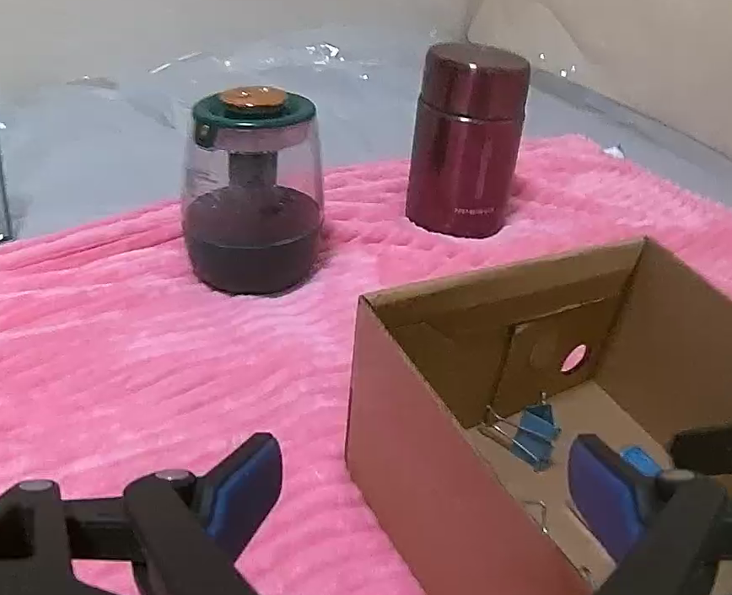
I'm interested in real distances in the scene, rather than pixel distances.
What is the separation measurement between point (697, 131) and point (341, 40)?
0.74 meters

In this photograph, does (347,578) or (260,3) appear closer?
(347,578)

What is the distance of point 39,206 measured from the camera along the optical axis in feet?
2.10

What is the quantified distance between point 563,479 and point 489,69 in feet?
1.25

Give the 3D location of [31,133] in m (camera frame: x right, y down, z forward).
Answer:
(-0.500, -0.238, 0.818)

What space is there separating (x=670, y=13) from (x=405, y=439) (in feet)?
3.45

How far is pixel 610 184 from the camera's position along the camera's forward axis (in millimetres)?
763

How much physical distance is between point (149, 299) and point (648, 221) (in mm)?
546

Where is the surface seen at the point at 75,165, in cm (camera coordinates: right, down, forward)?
(-37.2, -16.5, 72.9)

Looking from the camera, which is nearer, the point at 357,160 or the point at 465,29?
the point at 357,160

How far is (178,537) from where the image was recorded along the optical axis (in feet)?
0.27

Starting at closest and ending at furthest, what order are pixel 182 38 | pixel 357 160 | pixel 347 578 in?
pixel 347 578 → pixel 357 160 → pixel 182 38

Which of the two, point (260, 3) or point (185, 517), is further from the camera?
point (260, 3)

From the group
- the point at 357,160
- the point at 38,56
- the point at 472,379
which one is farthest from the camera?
the point at 38,56

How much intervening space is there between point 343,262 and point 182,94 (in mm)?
581

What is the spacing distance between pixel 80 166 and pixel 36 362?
0.39m

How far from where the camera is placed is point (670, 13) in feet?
3.18

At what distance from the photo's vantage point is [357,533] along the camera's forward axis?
328 millimetres

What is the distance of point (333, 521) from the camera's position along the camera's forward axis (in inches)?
13.14

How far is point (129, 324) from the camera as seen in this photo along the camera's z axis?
0.47 m

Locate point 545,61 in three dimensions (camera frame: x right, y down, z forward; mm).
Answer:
(375, -506, 1242)

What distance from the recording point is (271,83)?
1.03 m

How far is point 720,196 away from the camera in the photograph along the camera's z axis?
0.80 metres
